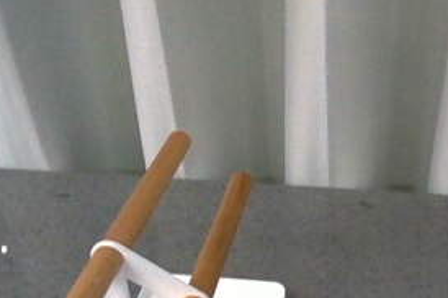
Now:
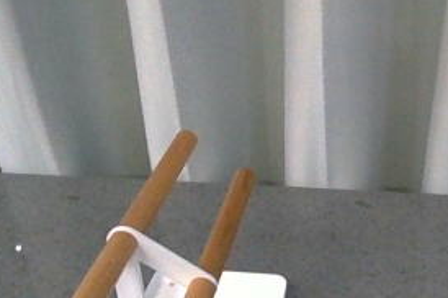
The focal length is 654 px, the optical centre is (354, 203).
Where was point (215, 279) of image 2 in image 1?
[208, 296]
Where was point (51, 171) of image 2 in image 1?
[40, 166]
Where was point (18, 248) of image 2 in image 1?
[4, 249]
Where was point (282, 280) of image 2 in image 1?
[280, 288]
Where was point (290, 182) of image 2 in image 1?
[290, 180]
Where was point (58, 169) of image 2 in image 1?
[47, 164]
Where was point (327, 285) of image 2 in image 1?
[328, 293]
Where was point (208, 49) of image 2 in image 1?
[205, 42]
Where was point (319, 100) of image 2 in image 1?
[321, 96]
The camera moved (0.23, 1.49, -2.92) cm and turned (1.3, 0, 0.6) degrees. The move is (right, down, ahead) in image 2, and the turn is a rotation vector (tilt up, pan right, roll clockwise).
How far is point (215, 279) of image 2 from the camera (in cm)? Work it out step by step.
Match in image 1: (208, 296)
Lens distortion: small
With the camera's turn undone = (208, 296) rotated by (-1.3, 0, -0.6) degrees = (209, 313)
Shift in y = 313 - 279 = 34 px
Pixels from centre = 313 - 203 = 110 px
Depth = (focal length · move down - pixels from centre · move ahead) / shift = (654 · 1.49 - 110 · (-2.92)) / 34 = (974.46 - (-321.2)) / 34 = 1295.66 / 34 = 38.1 cm
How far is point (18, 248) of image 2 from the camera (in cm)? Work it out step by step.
Match in image 1: (4, 249)
Lens distortion: small
With the camera's turn undone = (4, 249) rotated by (-1.3, 0, -0.6) degrees = (4, 268)
Shift in y = 268 - 248 = 20 px
Pixels from centre = 268 - 203 = 65 px
Depth = (focal length · move down - pixels from centre · move ahead) / shift = (654 · 1.49 - 65 · (-2.92)) / 20 = (974.46 - (-189.8)) / 20 = 1164.26 / 20 = 58.2 cm
